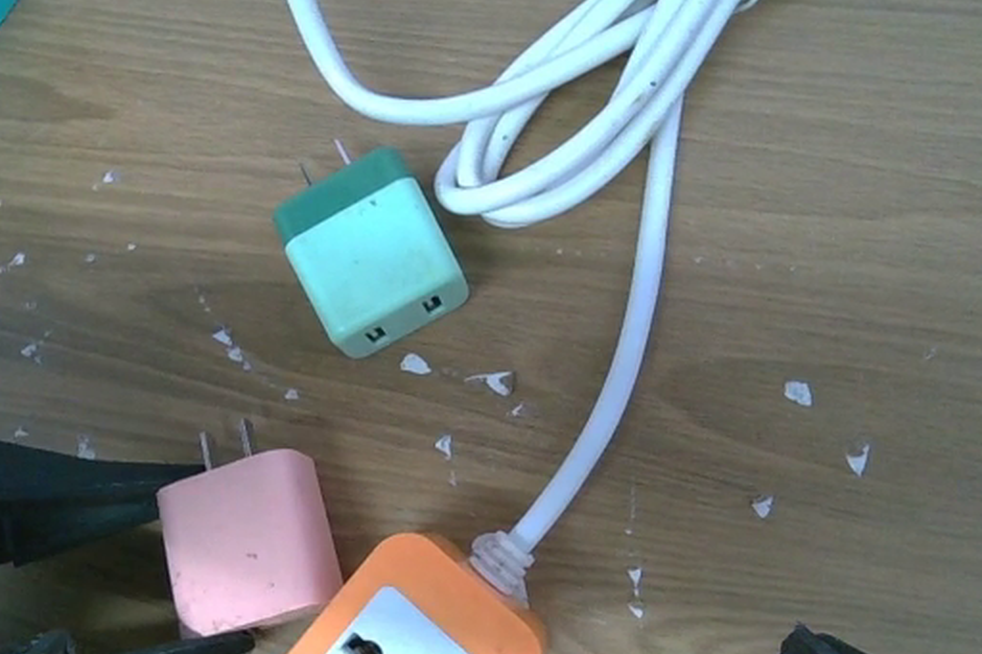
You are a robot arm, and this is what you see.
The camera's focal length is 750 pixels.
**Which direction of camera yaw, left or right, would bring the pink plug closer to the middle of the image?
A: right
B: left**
B

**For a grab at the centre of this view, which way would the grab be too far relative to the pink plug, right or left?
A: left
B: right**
B

